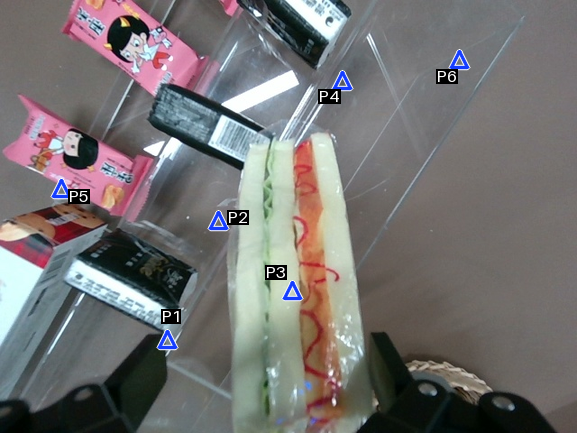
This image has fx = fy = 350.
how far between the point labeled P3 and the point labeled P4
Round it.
0.26 m.
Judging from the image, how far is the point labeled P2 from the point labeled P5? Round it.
0.16 m.
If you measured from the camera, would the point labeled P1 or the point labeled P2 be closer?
The point labeled P1.
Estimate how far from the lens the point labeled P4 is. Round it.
0.34 m.
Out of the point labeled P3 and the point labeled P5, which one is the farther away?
The point labeled P5.
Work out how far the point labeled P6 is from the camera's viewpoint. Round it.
0.34 m.
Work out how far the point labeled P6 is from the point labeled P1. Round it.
0.36 m.
